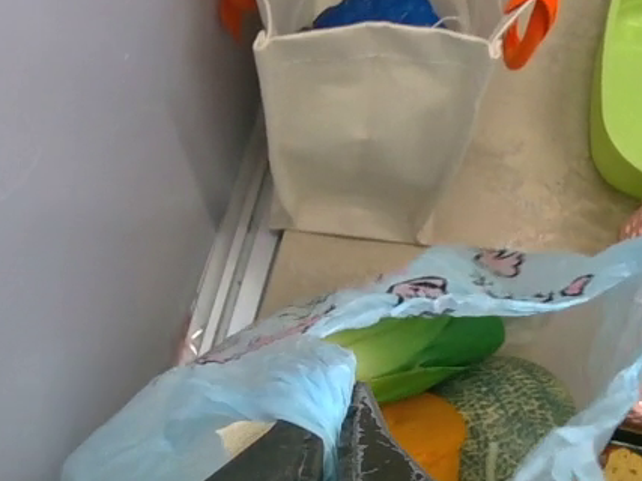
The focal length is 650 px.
Q: Please determine whether the spot at pixel <272, 478> is closer to the camera than the spot at pixel <30, 242>. Yes or no?
A: Yes.
Q: please estimate depth for the spot at pixel <133, 208>
Measure in mm. No need to be exact.
A: 423
Q: Depth reading at the spot at pixel <15, 284> in mm? No need to be exact.
A: 300
Q: I'd like the distance from the camera to the spot at pixel <134, 96>. Measure in mm. No need to be exact.
A: 386
Q: I'm wondering how far the spot at pixel <272, 478> is from the spot at pixel <15, 284>. Measure in mm. No need to be exact.
A: 251
Q: How much distance separates the camera from the spot at pixel <352, 436> in mm? No need to be exact.
A: 104
Q: What is the distance between the camera and the spot at pixel <635, 196> in mm? No need to be exact.
A: 600
